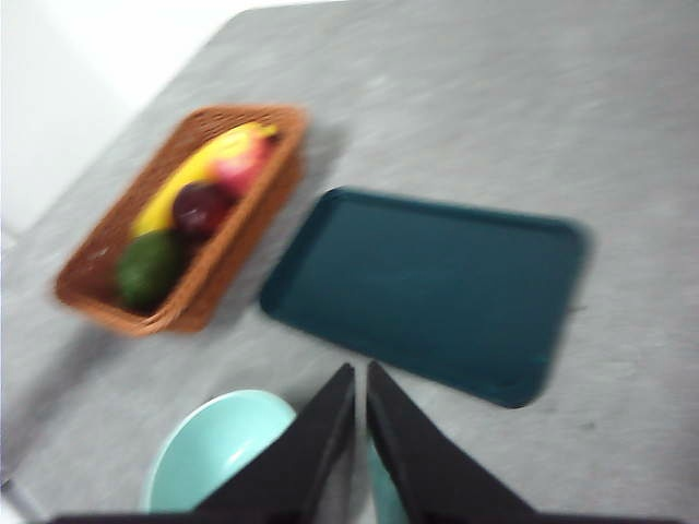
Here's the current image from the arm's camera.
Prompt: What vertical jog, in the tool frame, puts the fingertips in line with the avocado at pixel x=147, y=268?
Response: Down by 110 mm.

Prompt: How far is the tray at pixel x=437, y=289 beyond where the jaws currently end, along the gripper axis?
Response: About 268 mm.

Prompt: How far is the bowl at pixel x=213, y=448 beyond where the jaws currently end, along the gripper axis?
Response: About 194 mm.

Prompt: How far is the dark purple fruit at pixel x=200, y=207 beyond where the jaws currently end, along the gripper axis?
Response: About 386 mm.

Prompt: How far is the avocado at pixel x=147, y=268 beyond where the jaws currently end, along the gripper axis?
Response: About 344 mm.

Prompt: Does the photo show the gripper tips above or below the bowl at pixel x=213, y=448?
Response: Above.

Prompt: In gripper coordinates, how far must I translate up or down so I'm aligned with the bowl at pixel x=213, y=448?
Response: Down by 196 mm.

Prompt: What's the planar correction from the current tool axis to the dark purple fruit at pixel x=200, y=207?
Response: Left by 161 mm, then down by 60 mm.

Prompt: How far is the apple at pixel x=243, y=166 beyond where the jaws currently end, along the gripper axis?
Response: About 417 mm.

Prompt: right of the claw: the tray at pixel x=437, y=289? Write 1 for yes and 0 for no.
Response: 1

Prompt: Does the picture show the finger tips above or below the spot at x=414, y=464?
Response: Above.

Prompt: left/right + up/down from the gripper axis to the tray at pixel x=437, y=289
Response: Right by 66 mm, then down by 99 mm.

